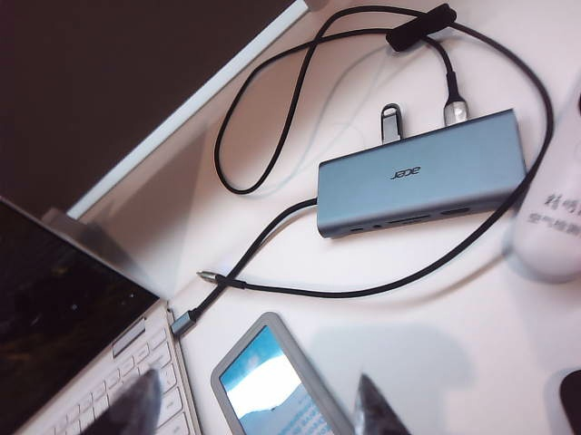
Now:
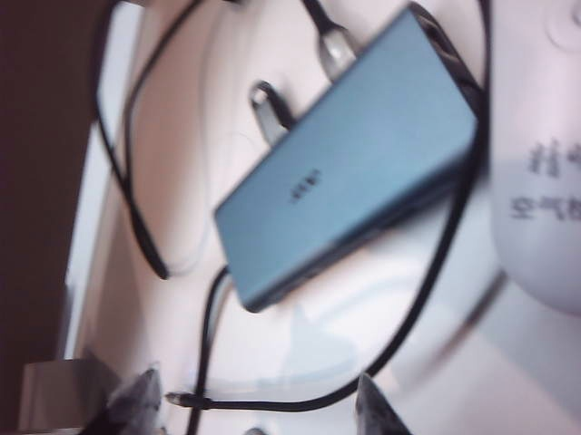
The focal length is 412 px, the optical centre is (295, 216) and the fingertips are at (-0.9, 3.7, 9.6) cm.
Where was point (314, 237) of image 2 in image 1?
[395, 203]
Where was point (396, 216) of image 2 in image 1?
[455, 209]
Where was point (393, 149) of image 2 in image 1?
[472, 174]
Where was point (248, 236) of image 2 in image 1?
[344, 186]
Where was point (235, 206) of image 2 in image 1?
[340, 166]
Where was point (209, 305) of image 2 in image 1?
[277, 222]
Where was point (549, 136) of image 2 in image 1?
[559, 192]
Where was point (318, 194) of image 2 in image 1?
[412, 180]
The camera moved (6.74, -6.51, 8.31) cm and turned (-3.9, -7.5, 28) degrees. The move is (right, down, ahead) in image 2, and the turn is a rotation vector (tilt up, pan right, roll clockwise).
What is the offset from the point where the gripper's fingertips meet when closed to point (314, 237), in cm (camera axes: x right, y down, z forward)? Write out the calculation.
In image 1: (395, 203)
Lens distortion: small
Without the rotation = (395, 203) rotated by (3.9, 7.5, -28) degrees = (427, 114)
Shift in y = 114 − 237 = -123 px
Pixels from centre = 114 − 216 = -102 px
Depth = (focal length × move down − pixels from centre × move ahead) / shift = (412 × (-6.51) − (-102) × 8.31) / (-123) = (-2682.12 − (-847.62)) / (-123) = -1834.5 / (-123) = 14.9 cm
Right of the camera = (x − centre x) × depth / focal length = (314 − 295) × 14.9 / 412 = 0.7 cm
Down from the camera = (y − centre y) × depth / focal length = (237 − 216) × 14.9 / 412 = 0.8 cm
From the fingertips = (right, down, depth) − fingertips = (0.7, 0.8, 14.9) − (-0.9, 3.7, 9.6) = (1.6, -2.9, 5.3) cm
Between the fingers? no
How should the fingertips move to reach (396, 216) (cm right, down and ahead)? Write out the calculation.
In image 1: (455, 209)
Lens distortion: small
Without the rotation = (455, 209) rotated by (3.9, 7.5, -28) degrees = (489, 87)
Shift in y = 87 − 216 = -129 px
Pixels from centre = 87 − 216 = -129 px
Depth = (focal length × move down − pixels from centre × move ahead) / shift = (412 × (-6.51) − (-129) × 8.31) / (-129) = (-2682.12 − (-1071.99)) / (-129) = -1610.13 / (-129) = 12.5 cm
Right of the camera = (x − centre x) × depth / focal length = (396 − 295) × 12.5 / 412 = 3.1 cm
Down from the camera = (y − centre y) × depth / focal length = (216 − 216) × 12.5 / 412 = 0.0 cm
From the fingertips = (right, down, depth) − fingertips = (3.1, 0.0, 12.5) − (-0.9, 3.7, 9.6) = (4.0, -3.7, 2.9) cm
Between the fingers? no
